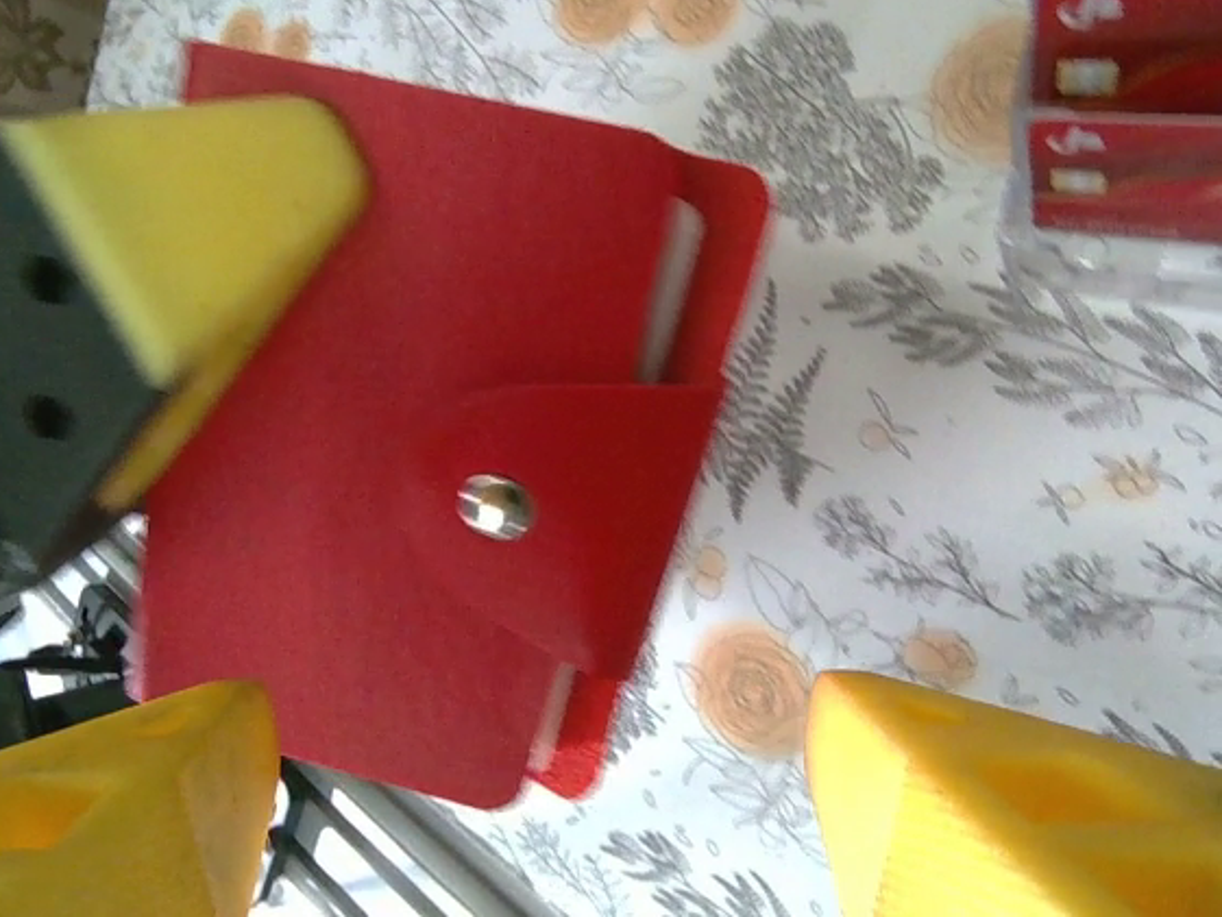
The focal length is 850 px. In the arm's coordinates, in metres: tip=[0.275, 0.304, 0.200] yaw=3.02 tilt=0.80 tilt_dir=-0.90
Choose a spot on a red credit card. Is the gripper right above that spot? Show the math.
Red credit card: at (1127, 40)
Going straight down, the gripper lands at: (915, 559)
Error right in the picture ≈ 0.059 m
Error up in the picture ≈ 0.113 m
Picture right, in the arm's axes = (cos(yaw), sin(yaw)) = (cos(3.02), sin(3.02)) = (-0.993, 0.121)
Picture up, in the arm's axes = (-sin(yaw), cos(yaw)) = (-0.121, -0.993)
Move = error right · picture right + error up · picture up = 0.059 · (-0.993, 0.121) + 0.113 · (-0.121, -0.993) = (-0.072, -0.105) m
Goal = tip + move = (0.275, 0.304) + (-0.072, -0.105) = (0.203, 0.199) m
Length of the move = √((-0.072)² + (-0.105)²) = 0.127 m
Lined up (within 0.02 m)? 0.127 ≥ 0.02, so no
